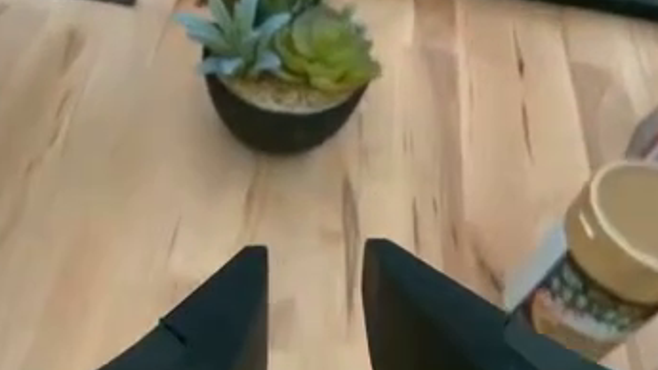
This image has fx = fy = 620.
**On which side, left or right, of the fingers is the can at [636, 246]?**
right

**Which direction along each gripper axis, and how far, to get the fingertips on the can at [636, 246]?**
right by 13.8 cm, then down by 5.9 cm, then forward by 12.4 cm

